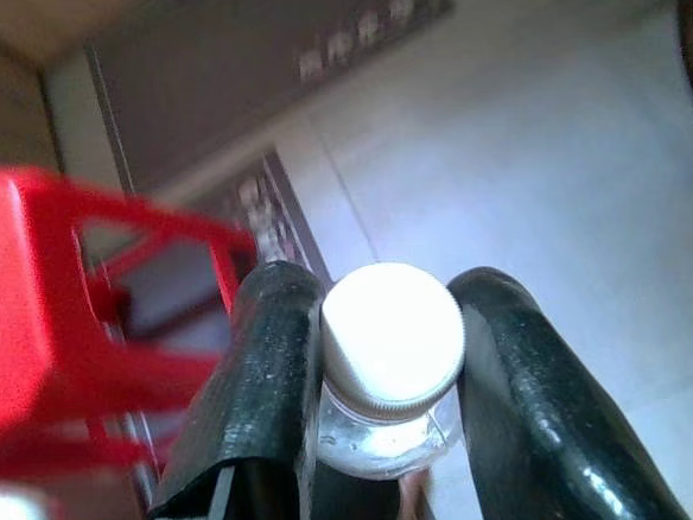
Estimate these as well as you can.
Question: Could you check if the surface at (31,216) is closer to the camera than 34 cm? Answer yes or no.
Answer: no

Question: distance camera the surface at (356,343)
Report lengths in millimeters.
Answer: Somewhere near 82 mm.

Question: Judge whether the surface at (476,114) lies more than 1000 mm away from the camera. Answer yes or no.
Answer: no

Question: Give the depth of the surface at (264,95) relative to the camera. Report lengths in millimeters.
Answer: Looks like 978 mm.

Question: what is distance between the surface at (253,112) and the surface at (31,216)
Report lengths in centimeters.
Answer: Estimated: 52.7 cm.

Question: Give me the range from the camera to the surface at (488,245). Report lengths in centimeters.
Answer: Close to 78.2 cm.

